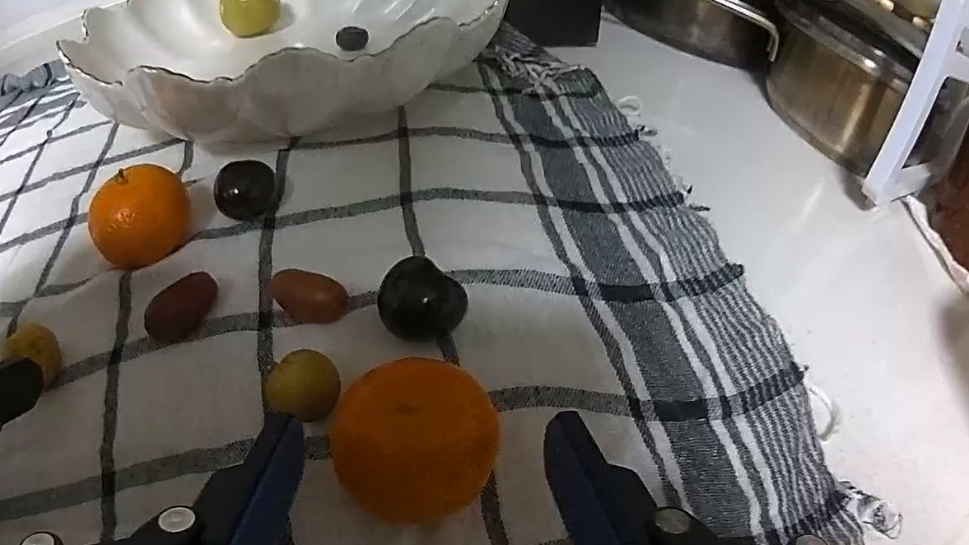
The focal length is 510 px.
If the photo were flipped upside down, which of the dark round plum or the small greenish-yellow fruit @ (300,384) would end up nearer the top edge? Return JSON.
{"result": "the small greenish-yellow fruit"}
If the camera had to dodge the small greenish-yellow fruit @ (300,384), which way should it dodge, left or right? Return JSON.
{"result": "right"}
